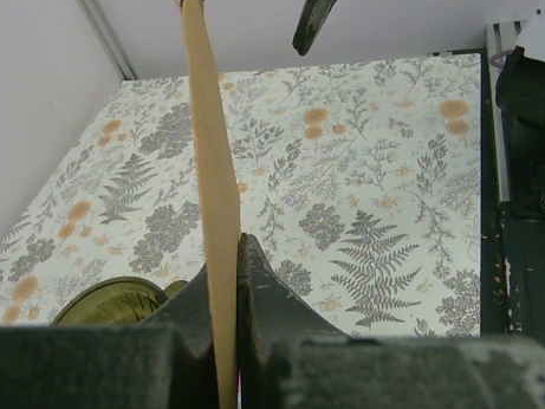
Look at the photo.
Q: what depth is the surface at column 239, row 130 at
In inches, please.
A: It's about 30.3 in away.
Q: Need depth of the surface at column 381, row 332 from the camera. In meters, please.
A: Around 0.487 m.
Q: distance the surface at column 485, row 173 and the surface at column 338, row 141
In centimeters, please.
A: ~20.2 cm
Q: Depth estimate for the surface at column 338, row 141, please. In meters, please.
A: The camera is 0.689 m from the surface at column 338, row 141.
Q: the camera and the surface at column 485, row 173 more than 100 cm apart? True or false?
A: False
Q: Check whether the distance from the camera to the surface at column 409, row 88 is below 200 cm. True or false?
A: True
